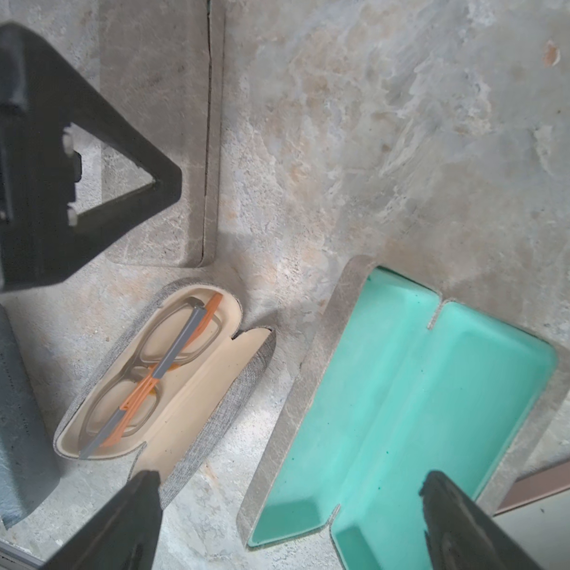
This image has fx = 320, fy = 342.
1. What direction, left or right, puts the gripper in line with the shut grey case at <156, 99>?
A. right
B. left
B
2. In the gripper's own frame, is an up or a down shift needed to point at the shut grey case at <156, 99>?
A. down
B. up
B
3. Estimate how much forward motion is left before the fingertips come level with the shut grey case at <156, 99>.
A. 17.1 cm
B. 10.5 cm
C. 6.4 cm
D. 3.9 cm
A
